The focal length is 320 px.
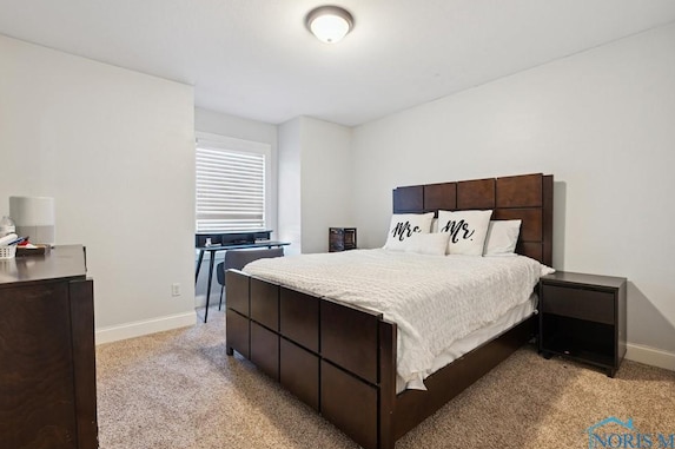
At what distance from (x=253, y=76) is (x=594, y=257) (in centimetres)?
345

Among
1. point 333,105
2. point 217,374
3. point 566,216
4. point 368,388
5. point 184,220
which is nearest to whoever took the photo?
point 368,388

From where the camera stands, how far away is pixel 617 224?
8.42 feet

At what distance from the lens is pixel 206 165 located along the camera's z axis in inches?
165

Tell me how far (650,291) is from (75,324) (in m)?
3.44

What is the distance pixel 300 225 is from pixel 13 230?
2918 millimetres

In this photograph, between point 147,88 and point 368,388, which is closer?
point 368,388

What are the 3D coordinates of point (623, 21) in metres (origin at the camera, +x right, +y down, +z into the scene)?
(2.05, -1.45, 2.32)

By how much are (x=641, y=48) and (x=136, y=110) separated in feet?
14.0

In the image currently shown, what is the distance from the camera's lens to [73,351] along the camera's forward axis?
94 cm

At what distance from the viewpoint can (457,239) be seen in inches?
124

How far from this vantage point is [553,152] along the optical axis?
2912 mm

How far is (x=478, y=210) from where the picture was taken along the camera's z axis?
3.30m

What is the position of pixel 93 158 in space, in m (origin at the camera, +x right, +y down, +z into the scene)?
(-2.16, -0.59, 2.87)

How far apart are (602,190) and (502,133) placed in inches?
39.7

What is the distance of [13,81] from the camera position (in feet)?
8.22

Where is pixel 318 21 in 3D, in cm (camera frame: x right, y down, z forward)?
(-13, -137, 218)

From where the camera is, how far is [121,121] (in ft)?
9.84

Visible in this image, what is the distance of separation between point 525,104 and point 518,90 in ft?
0.53

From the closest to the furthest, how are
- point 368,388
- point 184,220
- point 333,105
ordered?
1. point 368,388
2. point 184,220
3. point 333,105

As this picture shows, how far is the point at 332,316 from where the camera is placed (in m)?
1.64

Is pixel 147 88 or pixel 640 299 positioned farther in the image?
pixel 147 88

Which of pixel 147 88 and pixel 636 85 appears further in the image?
pixel 147 88
